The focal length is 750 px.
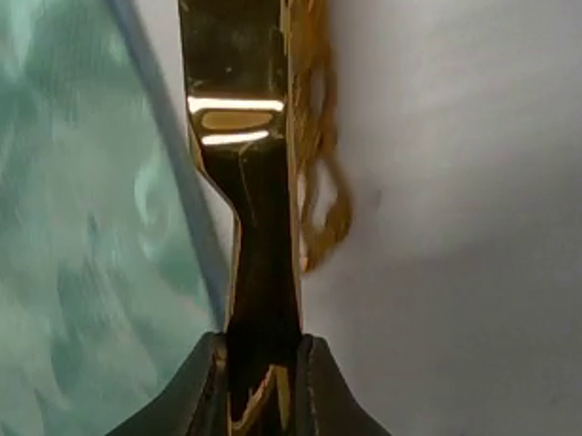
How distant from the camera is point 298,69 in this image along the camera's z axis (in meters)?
0.157

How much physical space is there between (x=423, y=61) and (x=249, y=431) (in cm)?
8.3

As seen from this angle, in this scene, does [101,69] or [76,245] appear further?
[76,245]

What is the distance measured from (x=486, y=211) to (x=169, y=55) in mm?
76

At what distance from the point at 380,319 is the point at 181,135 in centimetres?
6.3

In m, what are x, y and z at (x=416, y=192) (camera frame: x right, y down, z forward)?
(0.027, -0.005, 0.162)

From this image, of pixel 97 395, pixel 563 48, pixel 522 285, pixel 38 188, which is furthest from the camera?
pixel 97 395

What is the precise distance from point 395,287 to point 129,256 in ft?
0.219

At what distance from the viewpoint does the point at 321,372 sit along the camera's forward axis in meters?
0.118

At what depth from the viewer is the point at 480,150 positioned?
0.155 m

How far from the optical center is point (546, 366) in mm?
170

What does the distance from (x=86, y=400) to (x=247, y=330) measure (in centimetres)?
9.1

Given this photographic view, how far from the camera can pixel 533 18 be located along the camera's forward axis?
0.468ft

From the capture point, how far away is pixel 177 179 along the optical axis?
0.175 meters

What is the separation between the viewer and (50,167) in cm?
18.4

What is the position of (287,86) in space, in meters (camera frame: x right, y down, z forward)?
(-0.001, -0.022, 0.127)

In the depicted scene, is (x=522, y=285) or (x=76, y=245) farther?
(x=76, y=245)

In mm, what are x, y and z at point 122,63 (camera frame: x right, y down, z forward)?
(-37, -34, 168)

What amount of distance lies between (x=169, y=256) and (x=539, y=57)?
0.316ft

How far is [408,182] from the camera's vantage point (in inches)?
6.38

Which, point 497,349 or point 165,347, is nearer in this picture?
point 497,349

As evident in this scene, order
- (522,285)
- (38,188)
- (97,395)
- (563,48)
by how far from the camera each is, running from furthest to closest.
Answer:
1. (97,395)
2. (38,188)
3. (522,285)
4. (563,48)

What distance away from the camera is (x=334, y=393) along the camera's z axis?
10.7cm
